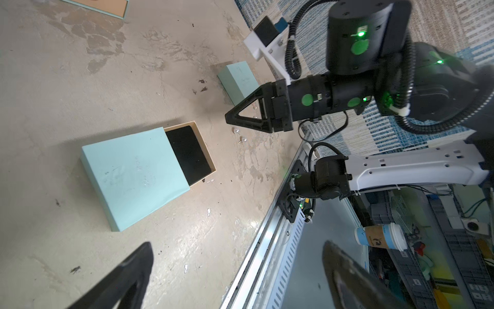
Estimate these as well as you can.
Q1. how much left or right till im lined up with the box at (237,78)
A1. 0.3 cm left

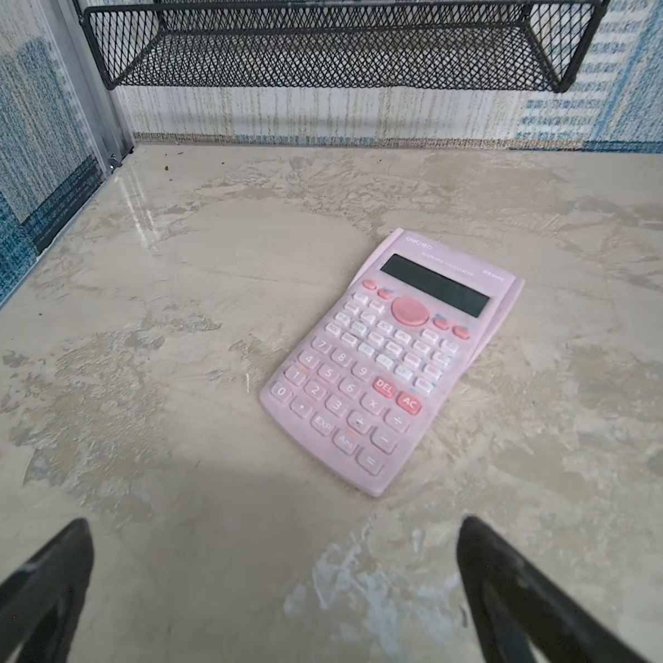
Q2. how much left or right till im lined up with the pink calculator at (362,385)
A) 4.3 cm left
B) 4.3 cm right
A2. B

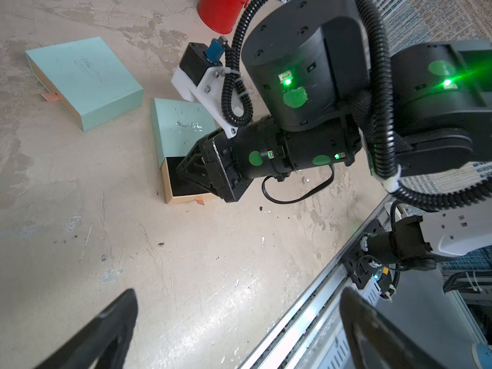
Q3. how much left or right till im lined up with the box at (78,69)
A) 19.1 cm left
B) 19.1 cm right
A3. A

